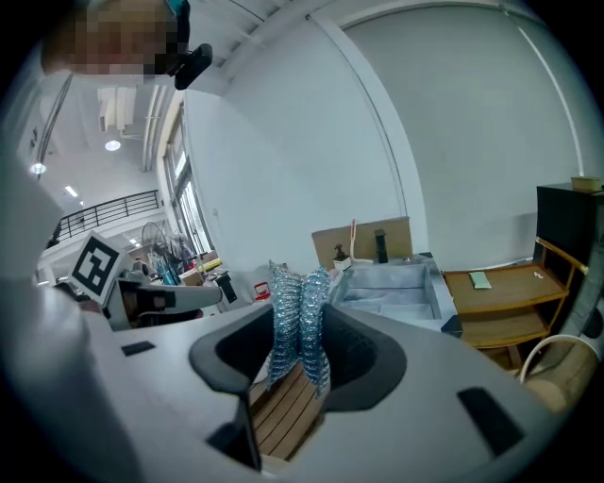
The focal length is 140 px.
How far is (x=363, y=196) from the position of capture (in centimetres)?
76.6

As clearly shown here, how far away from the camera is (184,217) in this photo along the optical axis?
3.048m

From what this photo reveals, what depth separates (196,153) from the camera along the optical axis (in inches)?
62.29

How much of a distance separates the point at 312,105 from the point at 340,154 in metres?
0.403

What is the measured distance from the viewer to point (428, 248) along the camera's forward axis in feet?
2.052

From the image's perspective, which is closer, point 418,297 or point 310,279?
point 310,279

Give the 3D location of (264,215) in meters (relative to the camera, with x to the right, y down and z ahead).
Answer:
(-0.322, -0.194, 1.210)

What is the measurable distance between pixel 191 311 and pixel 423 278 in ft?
2.782

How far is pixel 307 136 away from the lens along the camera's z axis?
0.822 meters

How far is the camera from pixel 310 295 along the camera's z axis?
3.96 inches

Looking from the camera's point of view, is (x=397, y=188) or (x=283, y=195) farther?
(x=283, y=195)

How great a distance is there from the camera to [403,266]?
0.599 metres

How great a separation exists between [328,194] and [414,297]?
0.737m

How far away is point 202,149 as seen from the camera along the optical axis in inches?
58.58

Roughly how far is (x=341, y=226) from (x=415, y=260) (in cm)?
46.9

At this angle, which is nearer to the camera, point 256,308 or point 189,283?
point 256,308

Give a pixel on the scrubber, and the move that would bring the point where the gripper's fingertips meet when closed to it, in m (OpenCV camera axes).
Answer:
(300, 323), offset (0.006, 0.008, -0.014)

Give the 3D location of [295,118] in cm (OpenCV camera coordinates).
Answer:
(-4.0, -82.5, 81.4)
